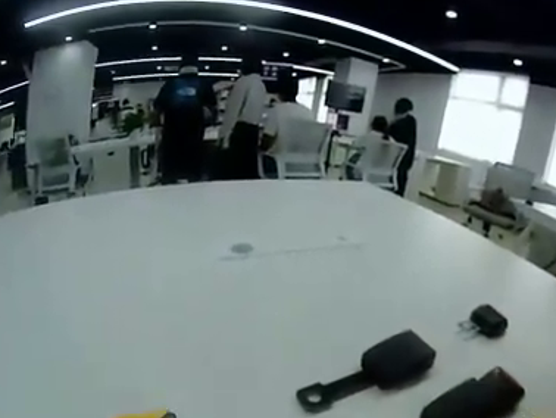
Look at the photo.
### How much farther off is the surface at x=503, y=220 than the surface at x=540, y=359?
Approximately 6.4 ft

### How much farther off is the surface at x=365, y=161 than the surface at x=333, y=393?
Approximately 9.6 ft

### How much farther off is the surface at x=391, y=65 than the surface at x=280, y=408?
Approximately 17.9 ft

